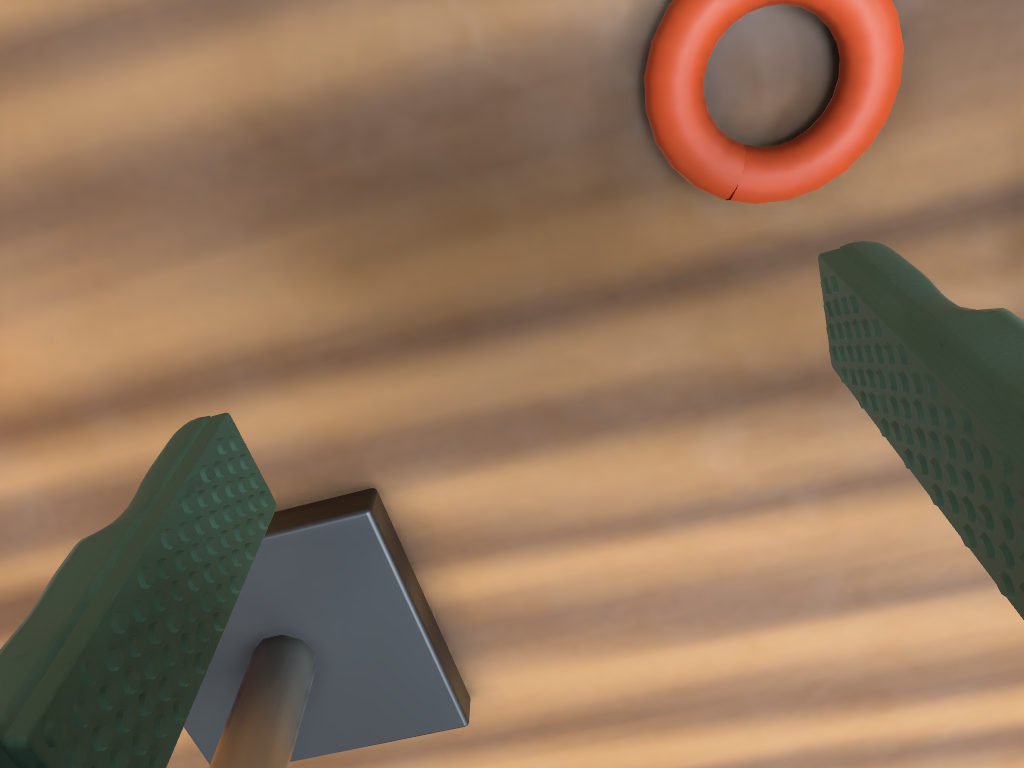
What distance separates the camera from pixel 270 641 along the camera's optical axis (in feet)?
0.990

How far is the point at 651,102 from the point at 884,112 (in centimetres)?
6.1

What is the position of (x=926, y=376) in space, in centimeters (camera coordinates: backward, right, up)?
(-9.8, 4.9, 0.1)

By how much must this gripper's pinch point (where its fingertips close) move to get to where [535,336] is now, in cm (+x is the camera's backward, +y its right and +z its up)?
(-11.7, 0.5, 1.6)

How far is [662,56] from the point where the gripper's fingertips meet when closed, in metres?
0.114

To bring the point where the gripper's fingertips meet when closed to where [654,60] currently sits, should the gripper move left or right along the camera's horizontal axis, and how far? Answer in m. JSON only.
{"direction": "right", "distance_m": 0.035}

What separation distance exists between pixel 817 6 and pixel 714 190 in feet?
0.167

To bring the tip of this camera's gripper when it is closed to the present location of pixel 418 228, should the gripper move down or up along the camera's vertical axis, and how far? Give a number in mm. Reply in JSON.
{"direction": "up", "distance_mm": 48}

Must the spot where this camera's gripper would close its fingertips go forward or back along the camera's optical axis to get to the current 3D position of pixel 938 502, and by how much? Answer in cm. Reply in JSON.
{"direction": "back", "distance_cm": 4.1}

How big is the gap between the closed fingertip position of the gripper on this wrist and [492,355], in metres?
0.121

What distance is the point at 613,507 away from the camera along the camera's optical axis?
11.58 inches

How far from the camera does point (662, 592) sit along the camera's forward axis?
1.024ft

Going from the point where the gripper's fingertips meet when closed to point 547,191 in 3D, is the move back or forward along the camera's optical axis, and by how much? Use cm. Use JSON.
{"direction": "forward", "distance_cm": 9.6}

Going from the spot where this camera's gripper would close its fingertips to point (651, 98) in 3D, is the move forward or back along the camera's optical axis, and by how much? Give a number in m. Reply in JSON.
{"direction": "forward", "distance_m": 0.073}

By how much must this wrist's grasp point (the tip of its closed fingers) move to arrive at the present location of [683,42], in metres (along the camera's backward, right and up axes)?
(-0.063, 0.041, 0.088)

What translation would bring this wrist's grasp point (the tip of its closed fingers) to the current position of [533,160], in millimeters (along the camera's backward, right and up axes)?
(-91, 4, 65)

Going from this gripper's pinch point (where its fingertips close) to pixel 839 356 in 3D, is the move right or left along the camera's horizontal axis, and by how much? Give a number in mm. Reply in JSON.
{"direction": "right", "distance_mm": 51}

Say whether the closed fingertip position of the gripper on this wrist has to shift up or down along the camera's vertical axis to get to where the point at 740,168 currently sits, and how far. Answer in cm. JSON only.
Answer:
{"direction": "up", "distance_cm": 5.9}

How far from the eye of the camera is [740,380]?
27.0 cm

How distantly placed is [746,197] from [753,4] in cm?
4.9
